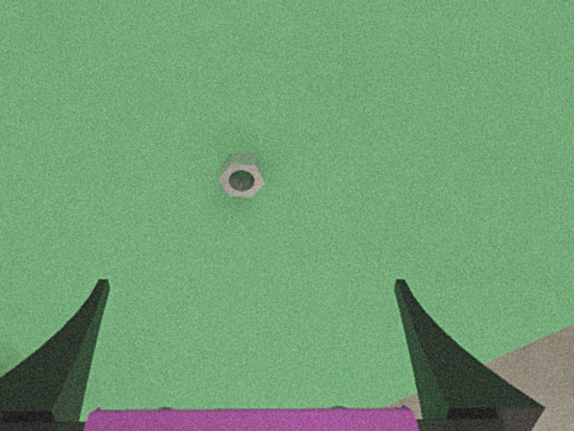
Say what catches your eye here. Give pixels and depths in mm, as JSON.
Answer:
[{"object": "nut", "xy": [242, 183], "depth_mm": 214}]

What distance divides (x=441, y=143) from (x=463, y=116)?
0.013 metres

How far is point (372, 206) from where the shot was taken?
0.228 metres

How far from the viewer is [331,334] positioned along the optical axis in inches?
11.30

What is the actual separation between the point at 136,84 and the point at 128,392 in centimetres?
21.1

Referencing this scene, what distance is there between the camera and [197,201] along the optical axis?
22.3 centimetres

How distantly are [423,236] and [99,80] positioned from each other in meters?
0.154

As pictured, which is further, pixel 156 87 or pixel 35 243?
pixel 35 243

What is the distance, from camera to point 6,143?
7.91 inches

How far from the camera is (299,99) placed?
0.635ft

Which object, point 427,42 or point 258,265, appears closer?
point 427,42

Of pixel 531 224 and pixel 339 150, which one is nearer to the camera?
pixel 339 150

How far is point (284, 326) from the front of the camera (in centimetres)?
28.1

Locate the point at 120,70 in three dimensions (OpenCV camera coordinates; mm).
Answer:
(-60, -52, 183)

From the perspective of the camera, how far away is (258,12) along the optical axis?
172 millimetres

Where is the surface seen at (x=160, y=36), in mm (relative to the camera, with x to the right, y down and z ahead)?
(-43, -61, 176)

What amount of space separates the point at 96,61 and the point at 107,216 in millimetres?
72

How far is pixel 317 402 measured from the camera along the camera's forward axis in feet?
1.093
